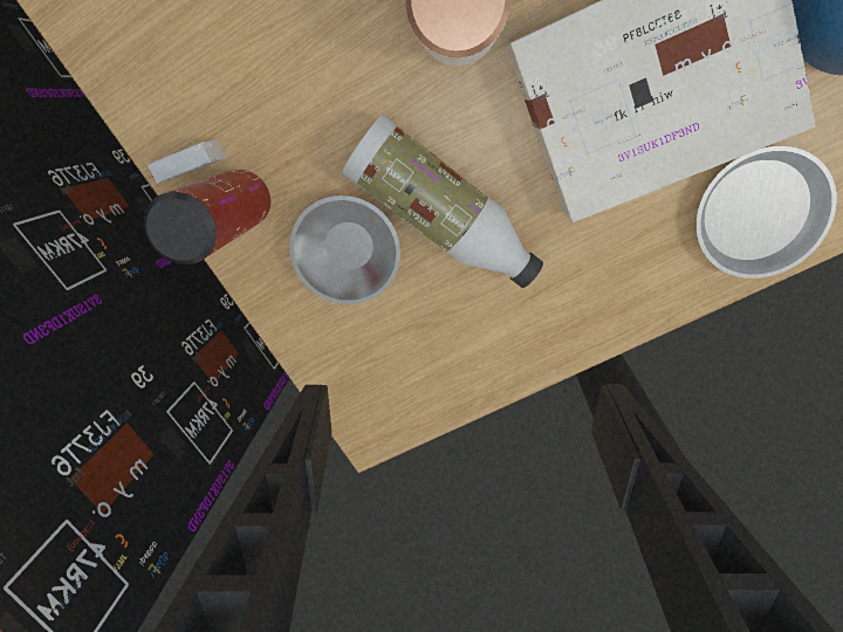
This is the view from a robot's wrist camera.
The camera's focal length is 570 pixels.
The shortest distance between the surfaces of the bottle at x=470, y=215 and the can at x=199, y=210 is 7.7 cm.
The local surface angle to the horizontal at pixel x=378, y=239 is 38°.
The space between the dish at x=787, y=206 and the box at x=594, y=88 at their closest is 0.6 cm.
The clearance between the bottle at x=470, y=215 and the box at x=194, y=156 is 11.3 cm.
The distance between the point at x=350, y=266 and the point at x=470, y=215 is 13.7 cm.
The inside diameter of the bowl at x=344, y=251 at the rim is 9.4 cm.
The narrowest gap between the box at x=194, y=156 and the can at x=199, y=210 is 1.2 cm.
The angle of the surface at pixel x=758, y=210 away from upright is 90°.
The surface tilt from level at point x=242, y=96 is 0°.
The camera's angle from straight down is 22°.
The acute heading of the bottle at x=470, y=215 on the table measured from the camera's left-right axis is 37°.
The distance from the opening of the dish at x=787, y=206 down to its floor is 1.5 cm.
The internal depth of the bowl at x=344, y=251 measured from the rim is 2.2 cm.
